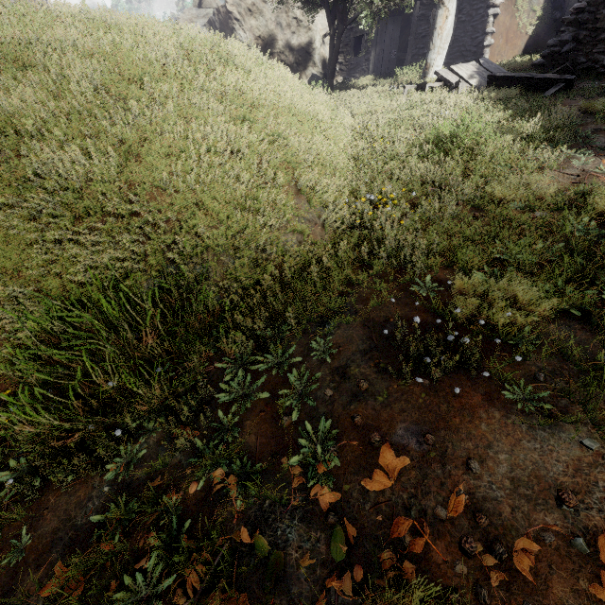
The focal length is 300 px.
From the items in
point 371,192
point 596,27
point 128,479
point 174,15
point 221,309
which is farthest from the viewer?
point 174,15

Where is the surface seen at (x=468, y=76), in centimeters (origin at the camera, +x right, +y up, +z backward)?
(446, 608, -812)

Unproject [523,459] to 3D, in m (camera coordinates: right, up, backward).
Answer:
(1.02, -0.73, -1.40)

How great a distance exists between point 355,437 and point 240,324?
117cm

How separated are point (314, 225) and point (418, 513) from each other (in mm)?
2594

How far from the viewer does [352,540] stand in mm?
1279

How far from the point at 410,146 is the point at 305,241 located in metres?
3.20

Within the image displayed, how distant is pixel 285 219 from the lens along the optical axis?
9.51ft

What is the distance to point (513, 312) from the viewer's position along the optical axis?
75.0 inches

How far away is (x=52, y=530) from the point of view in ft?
5.31

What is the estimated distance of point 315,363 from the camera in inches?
81.5

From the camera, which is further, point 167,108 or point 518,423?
point 167,108

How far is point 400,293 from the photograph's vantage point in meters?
2.36

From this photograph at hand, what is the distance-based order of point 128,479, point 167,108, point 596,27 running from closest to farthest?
point 128,479 → point 167,108 → point 596,27

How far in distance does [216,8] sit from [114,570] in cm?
2372

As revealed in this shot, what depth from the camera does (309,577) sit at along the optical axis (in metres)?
1.25

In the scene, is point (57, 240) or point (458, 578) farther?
point (57, 240)

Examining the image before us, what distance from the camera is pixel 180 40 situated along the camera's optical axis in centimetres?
428

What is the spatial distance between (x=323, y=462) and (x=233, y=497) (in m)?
0.49

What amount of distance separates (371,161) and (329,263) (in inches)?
103

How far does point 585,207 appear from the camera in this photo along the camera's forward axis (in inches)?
105

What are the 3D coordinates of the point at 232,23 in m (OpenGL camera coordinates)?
(-3.89, 15.44, -16.72)

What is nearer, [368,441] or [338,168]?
[368,441]
